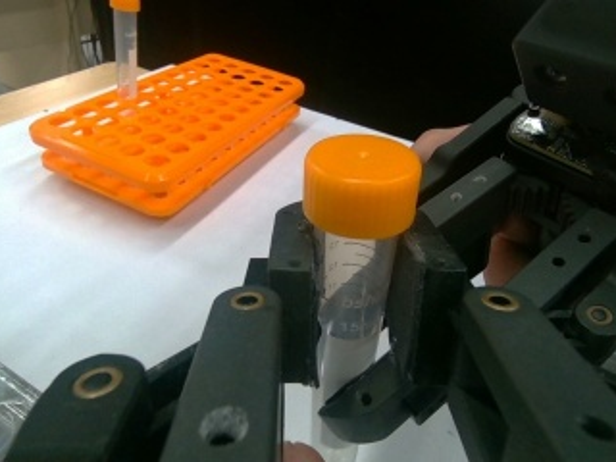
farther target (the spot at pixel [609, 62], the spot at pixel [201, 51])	spot at pixel [201, 51]
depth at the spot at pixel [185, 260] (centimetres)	28.9
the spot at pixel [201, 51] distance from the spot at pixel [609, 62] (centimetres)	134.4
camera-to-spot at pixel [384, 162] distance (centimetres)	8.0
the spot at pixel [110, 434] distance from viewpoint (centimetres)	5.0
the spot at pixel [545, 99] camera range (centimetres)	13.0
